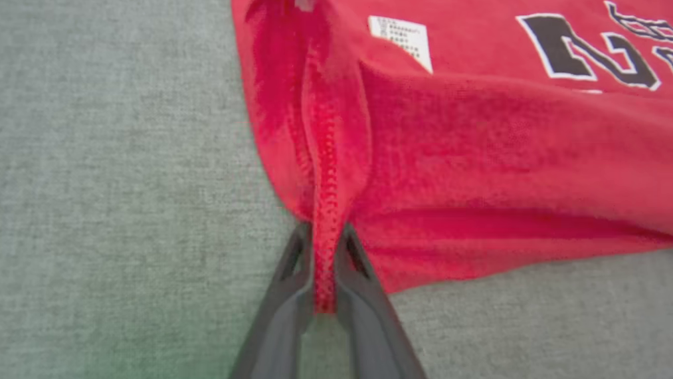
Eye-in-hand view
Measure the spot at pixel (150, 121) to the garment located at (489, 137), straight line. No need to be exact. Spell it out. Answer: Eleven centimetres.
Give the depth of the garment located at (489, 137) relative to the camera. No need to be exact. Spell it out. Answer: Eleven centimetres.
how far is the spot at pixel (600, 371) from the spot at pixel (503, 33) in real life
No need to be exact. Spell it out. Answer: Fifteen centimetres.
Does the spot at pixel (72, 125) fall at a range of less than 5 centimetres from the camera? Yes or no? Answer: No.
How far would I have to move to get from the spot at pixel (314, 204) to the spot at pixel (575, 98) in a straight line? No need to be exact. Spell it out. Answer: Ten centimetres.
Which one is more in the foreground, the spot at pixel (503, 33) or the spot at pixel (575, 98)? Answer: The spot at pixel (575, 98).
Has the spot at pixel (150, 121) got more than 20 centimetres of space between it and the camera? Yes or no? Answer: No.
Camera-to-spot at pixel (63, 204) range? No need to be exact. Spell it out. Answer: Eight centimetres.
